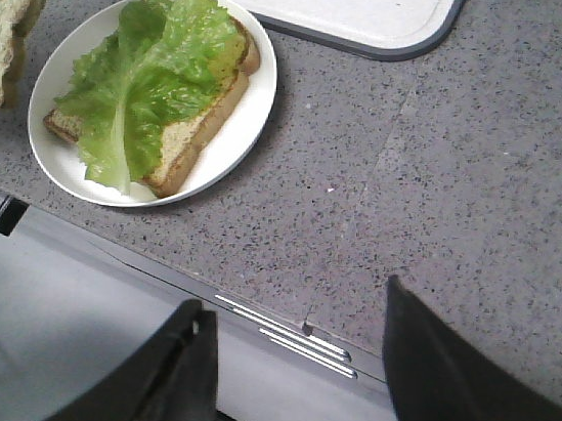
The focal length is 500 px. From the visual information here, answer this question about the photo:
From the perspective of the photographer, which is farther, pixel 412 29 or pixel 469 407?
pixel 412 29

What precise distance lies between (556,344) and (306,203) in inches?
6.36

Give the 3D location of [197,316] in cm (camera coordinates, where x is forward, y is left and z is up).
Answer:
(10.2, 1.7, -2.1)

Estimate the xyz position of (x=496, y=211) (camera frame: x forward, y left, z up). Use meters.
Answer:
(0.307, -0.131, -0.001)

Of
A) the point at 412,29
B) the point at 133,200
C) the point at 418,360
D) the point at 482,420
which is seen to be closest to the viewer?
the point at 482,420

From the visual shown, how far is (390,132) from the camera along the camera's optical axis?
1.114 ft

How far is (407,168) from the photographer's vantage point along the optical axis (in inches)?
12.88

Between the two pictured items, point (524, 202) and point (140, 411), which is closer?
point (140, 411)

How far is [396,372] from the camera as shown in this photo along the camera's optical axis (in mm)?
98

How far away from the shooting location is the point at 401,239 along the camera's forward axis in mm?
310

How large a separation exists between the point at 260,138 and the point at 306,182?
49 mm

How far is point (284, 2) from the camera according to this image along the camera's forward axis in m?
0.392

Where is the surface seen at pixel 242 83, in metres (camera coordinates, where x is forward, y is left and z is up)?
(0.361, 0.028, 0.091)

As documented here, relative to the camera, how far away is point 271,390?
1.118 meters

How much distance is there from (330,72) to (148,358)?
31.3 centimetres

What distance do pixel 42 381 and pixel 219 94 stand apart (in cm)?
109.9

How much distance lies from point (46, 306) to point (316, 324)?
1151 mm

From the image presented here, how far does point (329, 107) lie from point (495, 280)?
0.158m

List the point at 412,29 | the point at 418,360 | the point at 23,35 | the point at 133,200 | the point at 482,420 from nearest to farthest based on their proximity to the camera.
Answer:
1. the point at 482,420
2. the point at 418,360
3. the point at 23,35
4. the point at 133,200
5. the point at 412,29

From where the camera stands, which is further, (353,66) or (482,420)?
(353,66)

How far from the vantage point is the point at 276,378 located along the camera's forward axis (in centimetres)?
112.6

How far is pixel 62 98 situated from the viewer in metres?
0.358

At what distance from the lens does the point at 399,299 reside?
0.352 feet
